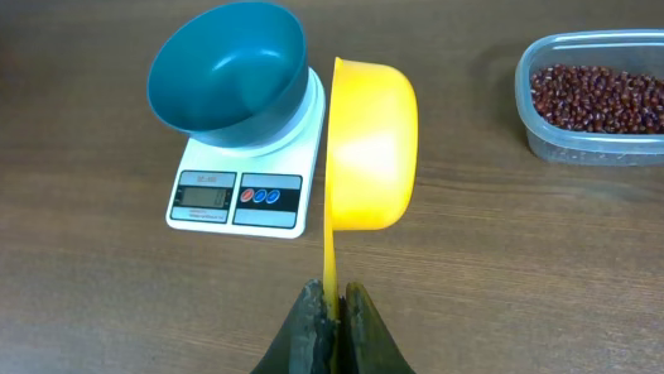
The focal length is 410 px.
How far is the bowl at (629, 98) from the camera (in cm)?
36.7
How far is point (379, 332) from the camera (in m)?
0.07
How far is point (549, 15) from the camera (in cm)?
48.7
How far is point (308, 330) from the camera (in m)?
0.07
